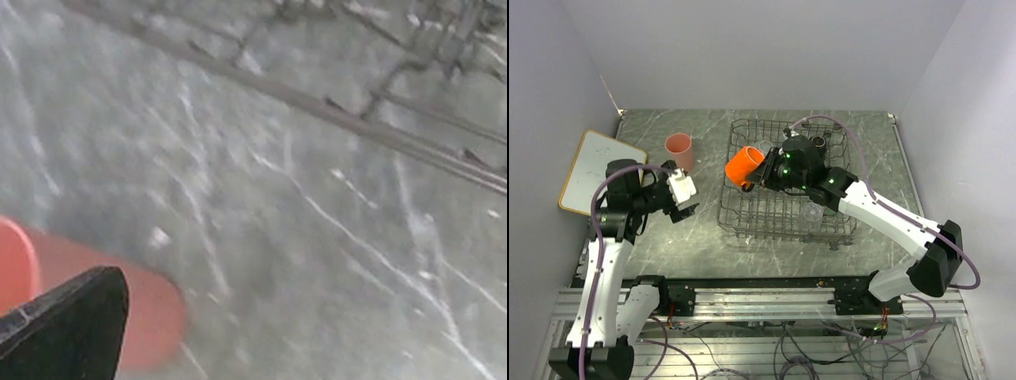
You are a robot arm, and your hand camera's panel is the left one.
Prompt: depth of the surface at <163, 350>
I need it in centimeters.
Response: 46.9 cm

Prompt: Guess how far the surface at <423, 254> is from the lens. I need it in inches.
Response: 15.5 in

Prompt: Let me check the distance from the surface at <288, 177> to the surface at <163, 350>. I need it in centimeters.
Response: 13.4 cm

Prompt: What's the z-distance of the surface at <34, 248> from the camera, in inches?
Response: 15.0 in

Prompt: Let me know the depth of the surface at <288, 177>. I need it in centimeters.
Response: 45.5 cm

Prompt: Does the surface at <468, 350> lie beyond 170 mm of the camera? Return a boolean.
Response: true

